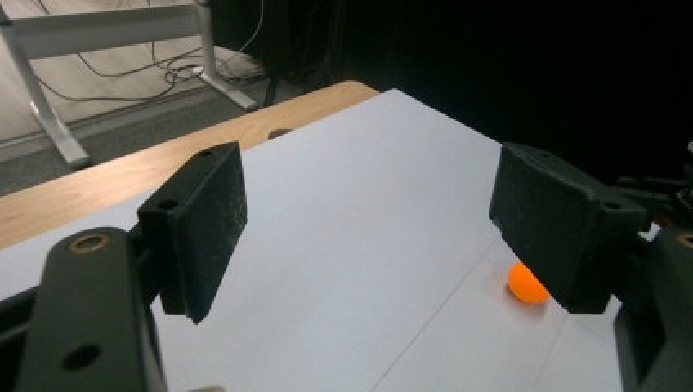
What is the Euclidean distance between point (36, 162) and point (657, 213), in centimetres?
178.2 cm

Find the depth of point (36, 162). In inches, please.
52.4 in

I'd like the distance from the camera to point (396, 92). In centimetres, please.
65.7 cm

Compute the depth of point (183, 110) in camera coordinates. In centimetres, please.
175.9 cm

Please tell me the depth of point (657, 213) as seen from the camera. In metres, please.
0.356 m

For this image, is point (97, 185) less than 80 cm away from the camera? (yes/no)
Yes

